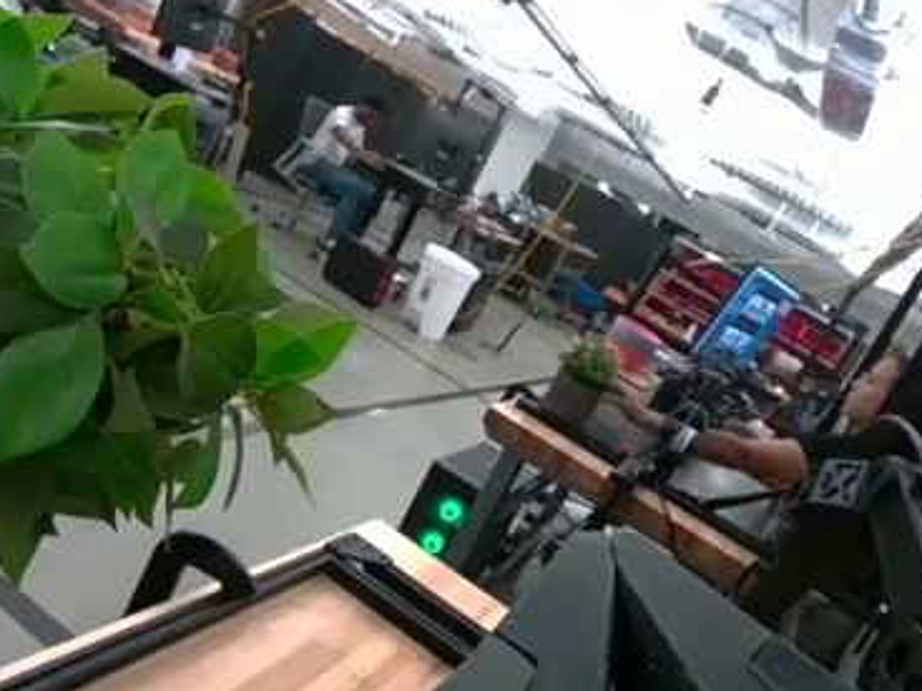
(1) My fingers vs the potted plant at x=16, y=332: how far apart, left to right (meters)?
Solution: Left: 0.149 m
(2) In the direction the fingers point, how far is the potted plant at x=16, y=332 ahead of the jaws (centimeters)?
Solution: 11.0 cm
